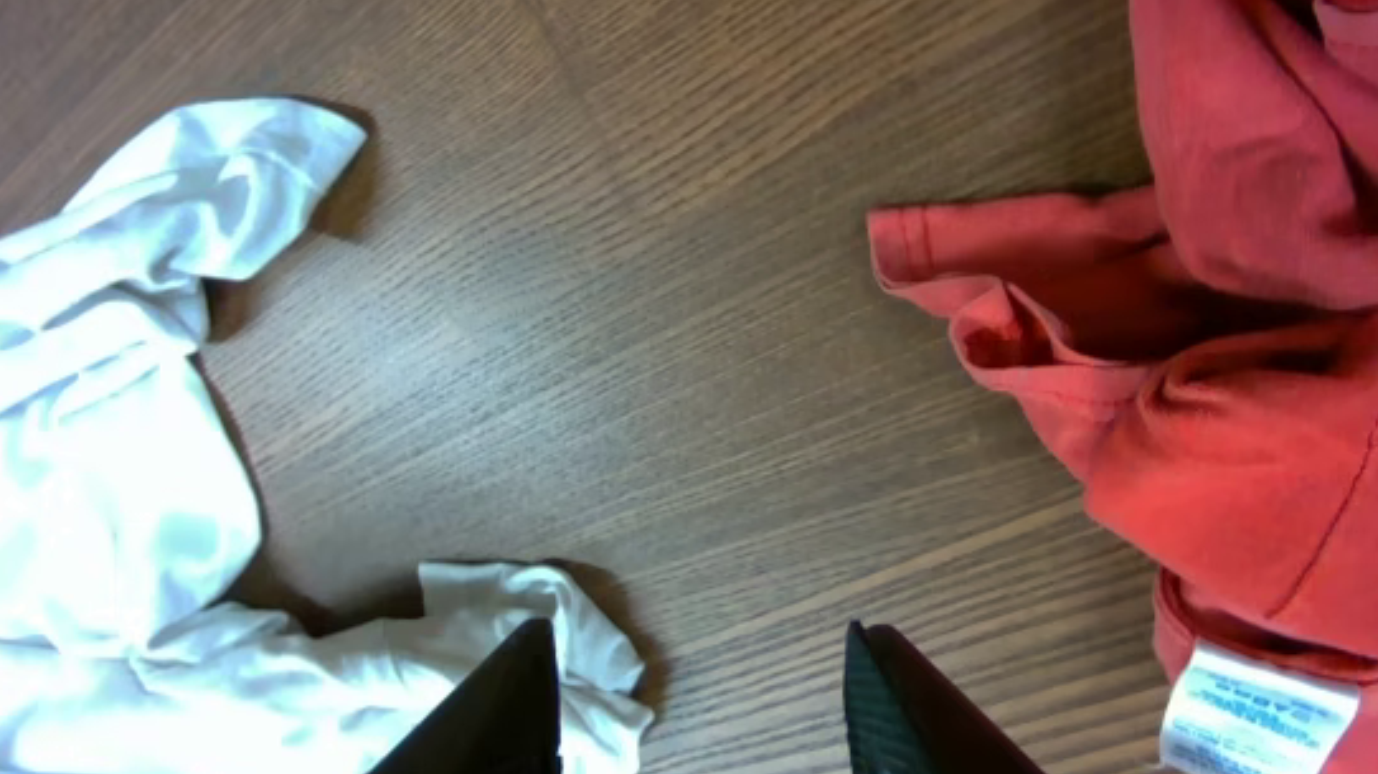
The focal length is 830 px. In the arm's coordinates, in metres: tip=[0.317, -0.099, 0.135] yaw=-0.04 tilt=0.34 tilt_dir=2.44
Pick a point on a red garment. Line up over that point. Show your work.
Red garment: pixel (1221, 422)
Where the gripper would land: (863, 370)
Error right in the image ≈ 0.075 m
Error up in the image ≈ 0.009 m (as if seen from straight overhead; perspective puts the point's pixel below the landing spot)
Image right, in the arm's axes = (cos(yaw), sin(yaw)) = (cos(-0.04), sin(-0.04)) = (0.999, -0.040)
Image up, in the arm's axes = (-sin(yaw), cos(yaw)) = (0.040, 0.999)
Move = error right · image right + error up · image up = 0.075 · (0.999, -0.040) + 0.009 · (0.040, 0.999) = (0.075, 0.006) m
New position = tip + move = (0.317, -0.099) + (0.075, 0.006) = (0.392, -0.093) m
Distance to move = √(0.075² + 0.006²) = 0.075 m
Lined up to begin with (within 0.02 m)? 0.075 ≥ 0.02, so no
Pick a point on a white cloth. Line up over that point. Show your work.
White cloth: pixel (150, 704)
Where the gripper would land: (863, 370)
Error right in the image ≈ -0.292 m
Error up in the image ≈ -0.165 m
Image right, in the arm's axes = (cos(yaw), sin(yaw)) = (cos(-0.04), sin(-0.04)) = (0.999, -0.040)
Image up, in the arm's axes = (-sin(yaw), cos(yaw)) = (0.040, 0.999)
Move = error right · image right + error up · image up = -0.292 · (0.999, -0.040) + (-0.165) · (0.040, 0.999) = (-0.298, -0.153) m
New position = tip + move = (0.317, -0.099) + (-0.298, -0.153) = (0.019, -0.252) m
Distance to move = √((-0.298)² + (-0.153)²) = 0.335 m
Lined up to begin with (within 0.02 m)? 0.335 ≥ 0.02, so no
